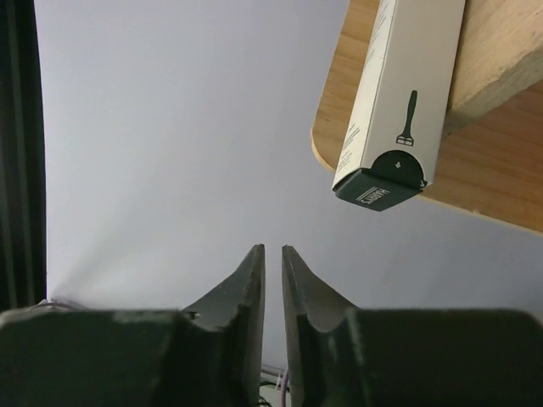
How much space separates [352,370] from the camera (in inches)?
1.22

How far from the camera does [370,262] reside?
591 mm

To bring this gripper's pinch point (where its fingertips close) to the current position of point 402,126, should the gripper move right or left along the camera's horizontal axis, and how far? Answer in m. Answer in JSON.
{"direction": "right", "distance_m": 0.060}

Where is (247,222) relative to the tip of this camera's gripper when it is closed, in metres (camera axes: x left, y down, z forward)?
(0.047, 0.008, 0.440)

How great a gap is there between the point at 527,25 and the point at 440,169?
0.191 meters

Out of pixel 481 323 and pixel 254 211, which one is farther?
pixel 254 211

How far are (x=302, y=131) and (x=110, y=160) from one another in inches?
13.19

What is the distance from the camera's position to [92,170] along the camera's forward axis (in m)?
0.587

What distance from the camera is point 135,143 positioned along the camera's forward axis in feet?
1.810

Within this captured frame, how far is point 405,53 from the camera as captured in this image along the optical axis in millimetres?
159

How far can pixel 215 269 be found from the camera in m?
0.645

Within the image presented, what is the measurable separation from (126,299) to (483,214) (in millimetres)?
687

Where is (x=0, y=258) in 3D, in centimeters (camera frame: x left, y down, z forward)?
(142.2, 26.5, 170.2)

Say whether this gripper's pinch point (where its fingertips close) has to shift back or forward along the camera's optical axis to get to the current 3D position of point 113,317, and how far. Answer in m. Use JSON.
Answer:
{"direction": "back", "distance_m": 0.116}

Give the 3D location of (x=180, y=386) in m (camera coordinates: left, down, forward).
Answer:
(0.009, 0.017, 0.031)

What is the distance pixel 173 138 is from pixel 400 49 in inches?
17.42

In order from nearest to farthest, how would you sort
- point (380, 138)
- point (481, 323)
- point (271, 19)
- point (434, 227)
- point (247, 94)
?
1. point (481, 323)
2. point (380, 138)
3. point (271, 19)
4. point (247, 94)
5. point (434, 227)

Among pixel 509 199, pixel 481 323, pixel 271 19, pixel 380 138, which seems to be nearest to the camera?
pixel 481 323

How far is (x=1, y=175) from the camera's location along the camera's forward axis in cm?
147.3

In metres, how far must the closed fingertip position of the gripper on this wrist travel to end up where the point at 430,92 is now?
0.104

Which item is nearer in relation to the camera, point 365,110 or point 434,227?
point 365,110

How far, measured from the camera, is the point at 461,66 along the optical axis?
155 mm

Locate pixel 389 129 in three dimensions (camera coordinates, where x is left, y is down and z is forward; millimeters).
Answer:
(-53, -36, 152)

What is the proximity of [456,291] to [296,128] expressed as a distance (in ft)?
1.347

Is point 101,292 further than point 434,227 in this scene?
Yes

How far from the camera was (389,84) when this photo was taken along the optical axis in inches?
6.16

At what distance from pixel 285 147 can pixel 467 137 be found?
274mm
